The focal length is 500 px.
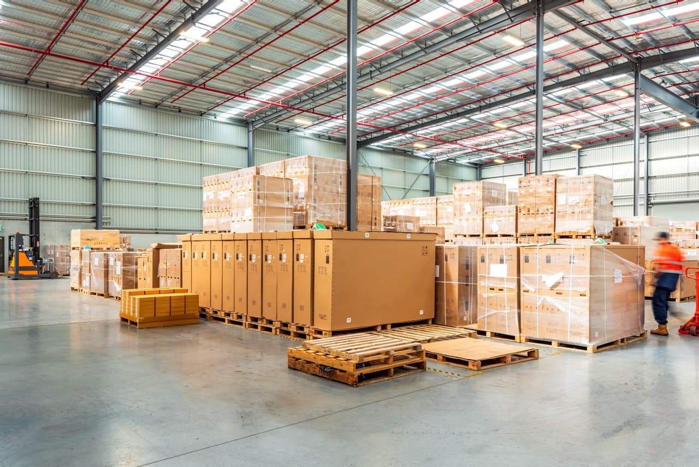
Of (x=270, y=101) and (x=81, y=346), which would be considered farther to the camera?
(x=270, y=101)

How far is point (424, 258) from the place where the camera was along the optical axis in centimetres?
759

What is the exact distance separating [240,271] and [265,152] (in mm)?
16285

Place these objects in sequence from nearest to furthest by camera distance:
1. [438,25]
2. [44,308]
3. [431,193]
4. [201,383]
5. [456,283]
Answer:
1. [201,383]
2. [456,283]
3. [44,308]
4. [438,25]
5. [431,193]

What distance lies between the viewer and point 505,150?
2780 centimetres

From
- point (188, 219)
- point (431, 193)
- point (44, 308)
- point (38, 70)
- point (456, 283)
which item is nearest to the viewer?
point (456, 283)

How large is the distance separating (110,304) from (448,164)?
23383 mm

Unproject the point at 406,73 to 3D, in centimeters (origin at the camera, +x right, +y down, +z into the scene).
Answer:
(188, -533, 1672)

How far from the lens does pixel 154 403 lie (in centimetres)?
406

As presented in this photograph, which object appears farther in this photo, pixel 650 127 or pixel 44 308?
pixel 650 127

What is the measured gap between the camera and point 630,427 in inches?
140

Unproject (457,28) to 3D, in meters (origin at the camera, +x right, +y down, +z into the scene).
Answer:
(2.93, -5.52, 13.57)

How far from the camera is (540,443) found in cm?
324

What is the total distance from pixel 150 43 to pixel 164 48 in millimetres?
888

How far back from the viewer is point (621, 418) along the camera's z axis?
3.77 m

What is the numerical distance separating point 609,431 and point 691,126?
23.8m

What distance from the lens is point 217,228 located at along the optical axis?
8.93 metres

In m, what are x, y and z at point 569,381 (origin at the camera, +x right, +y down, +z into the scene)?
(2.10, 1.41, 4.79)

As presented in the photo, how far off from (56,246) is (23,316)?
12212 millimetres

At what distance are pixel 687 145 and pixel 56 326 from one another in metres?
25.1

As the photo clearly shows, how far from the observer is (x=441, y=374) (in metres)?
5.06

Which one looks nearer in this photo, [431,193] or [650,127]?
[650,127]

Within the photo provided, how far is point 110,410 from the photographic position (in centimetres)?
388
